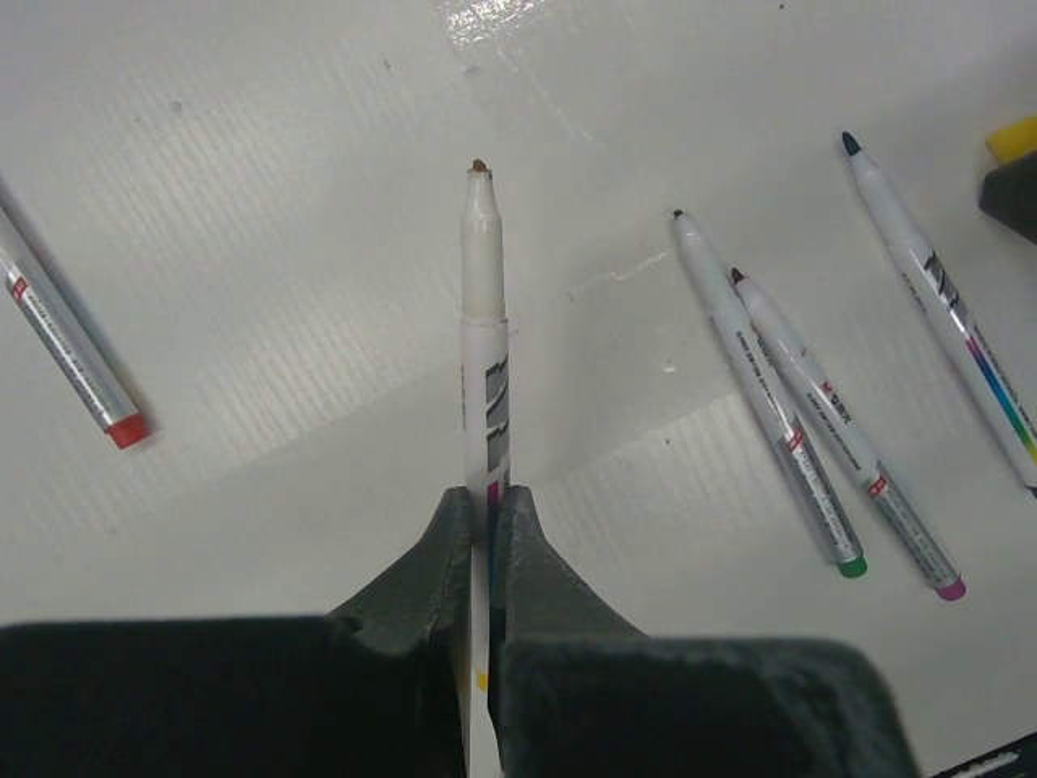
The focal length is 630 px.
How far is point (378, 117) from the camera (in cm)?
17.7
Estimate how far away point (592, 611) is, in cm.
8.3
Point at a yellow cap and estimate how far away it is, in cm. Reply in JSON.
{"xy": [1013, 141], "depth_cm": 18.1}
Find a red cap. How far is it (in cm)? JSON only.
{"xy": [132, 430], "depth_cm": 18.7}
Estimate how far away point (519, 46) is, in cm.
17.5
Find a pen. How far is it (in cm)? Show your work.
Pixel: (765, 393)
Endpoints: (676, 211), (855, 576)
Size in the image = sqrt((855 - 676)^2 + (576 - 211)^2) = 407 px
Real size ≈ 13.1 cm
Depth = focal length * real size / size in the image = 630 * 13.1 / 407 = 20.3 cm
